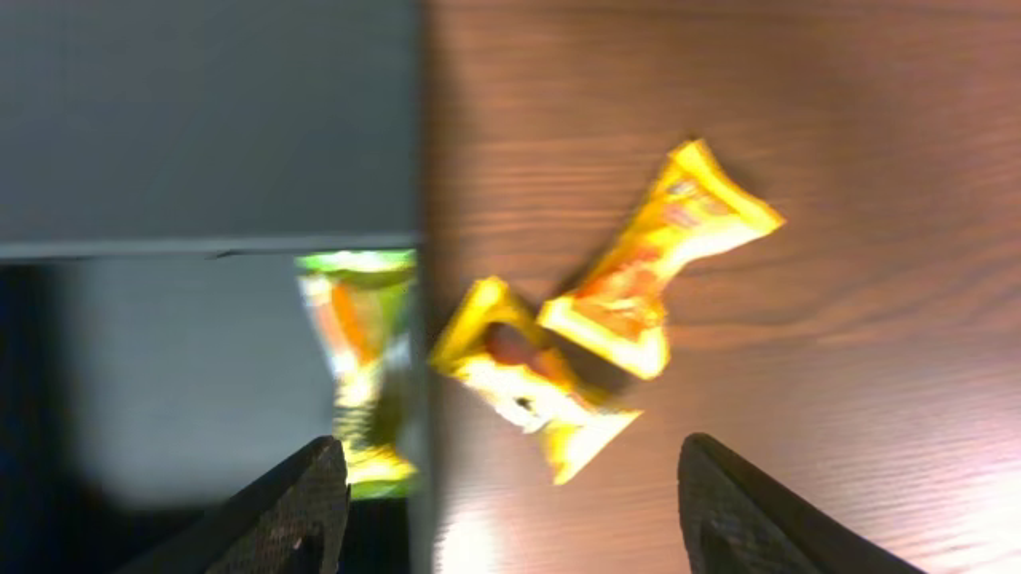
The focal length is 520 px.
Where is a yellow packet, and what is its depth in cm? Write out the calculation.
Pixel: (699, 216)
Endpoints: (592, 350), (731, 183)
Span in pixels = √((731 − 592)² + (350 − 183)²) = 217 px
True span ≈ 11.4 cm
Depth = focal length × true span / span in pixels = 520 × 11.4 / 217 = 27.3 cm
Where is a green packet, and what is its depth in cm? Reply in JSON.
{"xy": [356, 281], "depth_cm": 26.1}
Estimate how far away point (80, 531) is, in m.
0.28
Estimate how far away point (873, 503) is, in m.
0.33
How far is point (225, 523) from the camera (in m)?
0.07
